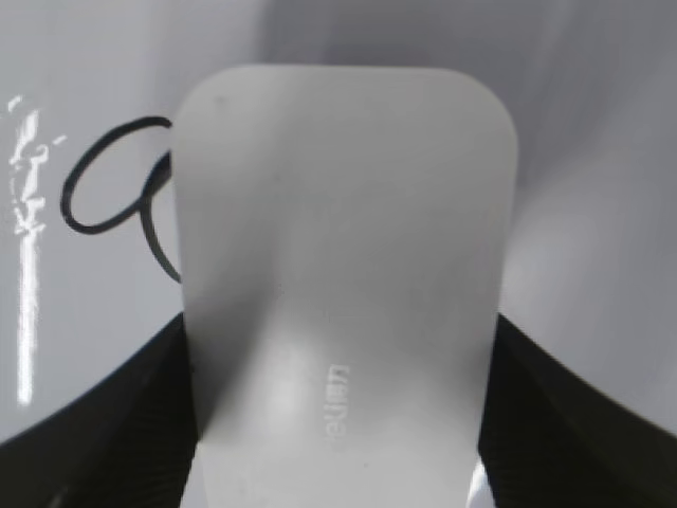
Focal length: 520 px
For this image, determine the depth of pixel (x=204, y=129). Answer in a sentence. The range from the camera to pixel (x=204, y=129) is 9.2 centimeters.
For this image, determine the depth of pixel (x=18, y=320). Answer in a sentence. The range from the camera to pixel (x=18, y=320) is 18.5 centimeters.
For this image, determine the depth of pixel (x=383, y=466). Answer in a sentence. The range from the camera to pixel (x=383, y=466) is 11.4 centimeters.
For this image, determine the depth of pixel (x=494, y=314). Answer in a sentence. The range from the camera to pixel (x=494, y=314) is 10.1 centimeters.
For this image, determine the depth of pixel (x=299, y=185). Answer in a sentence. The range from the camera to pixel (x=299, y=185) is 9.4 centimeters.
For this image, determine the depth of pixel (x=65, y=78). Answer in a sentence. The range from the camera to pixel (x=65, y=78) is 14.9 centimeters.
